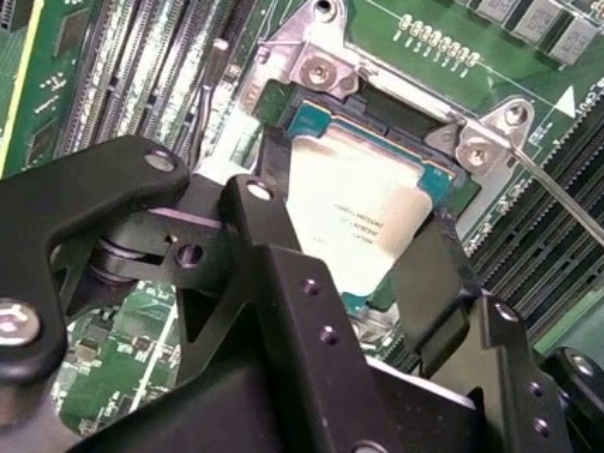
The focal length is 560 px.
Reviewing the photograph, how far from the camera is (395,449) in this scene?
2.56 inches

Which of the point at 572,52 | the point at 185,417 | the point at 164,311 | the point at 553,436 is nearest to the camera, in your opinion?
the point at 185,417

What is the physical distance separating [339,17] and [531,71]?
50mm

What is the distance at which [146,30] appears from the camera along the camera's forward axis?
0.136m

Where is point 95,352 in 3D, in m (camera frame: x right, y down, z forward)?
(-0.073, 0.045, 0.197)

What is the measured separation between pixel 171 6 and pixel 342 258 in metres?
0.078

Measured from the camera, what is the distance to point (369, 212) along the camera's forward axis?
151 millimetres

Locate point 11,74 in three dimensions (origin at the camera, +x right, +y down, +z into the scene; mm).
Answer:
(-75, -39, 145)

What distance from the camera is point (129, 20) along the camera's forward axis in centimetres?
13.5

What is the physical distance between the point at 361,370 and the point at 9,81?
12.5cm

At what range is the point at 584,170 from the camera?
151mm

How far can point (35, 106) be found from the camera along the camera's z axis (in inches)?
4.88

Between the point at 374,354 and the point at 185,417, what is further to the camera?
the point at 374,354

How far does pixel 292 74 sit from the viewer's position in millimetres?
137

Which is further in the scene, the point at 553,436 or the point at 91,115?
the point at 91,115

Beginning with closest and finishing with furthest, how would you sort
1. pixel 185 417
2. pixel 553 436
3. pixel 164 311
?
1. pixel 185 417
2. pixel 553 436
3. pixel 164 311

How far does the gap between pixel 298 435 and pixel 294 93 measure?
0.318 ft

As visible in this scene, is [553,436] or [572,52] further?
[572,52]

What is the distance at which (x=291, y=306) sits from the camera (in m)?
0.079

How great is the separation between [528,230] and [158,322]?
0.399 feet

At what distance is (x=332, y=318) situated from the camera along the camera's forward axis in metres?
0.080

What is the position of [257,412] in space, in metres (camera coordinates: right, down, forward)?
(-0.005, 0.023, 0.069)
